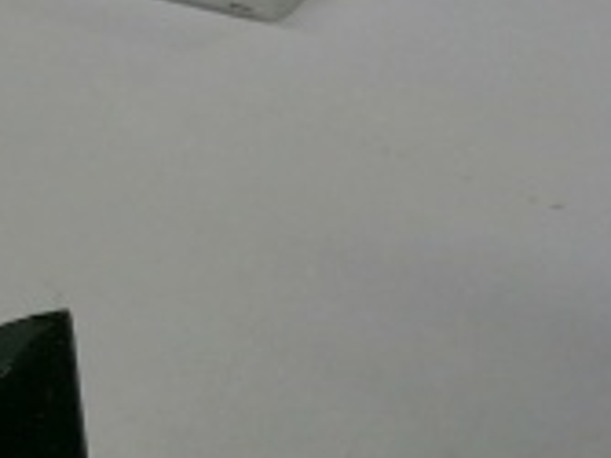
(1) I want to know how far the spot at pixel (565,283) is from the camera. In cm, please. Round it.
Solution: 17
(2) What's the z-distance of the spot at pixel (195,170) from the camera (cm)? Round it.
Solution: 21
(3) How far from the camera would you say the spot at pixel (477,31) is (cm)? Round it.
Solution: 25
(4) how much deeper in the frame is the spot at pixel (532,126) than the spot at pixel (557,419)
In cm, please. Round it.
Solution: 7
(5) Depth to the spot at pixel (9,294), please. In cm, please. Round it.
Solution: 18
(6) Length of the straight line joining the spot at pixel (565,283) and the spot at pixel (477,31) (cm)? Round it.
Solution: 11
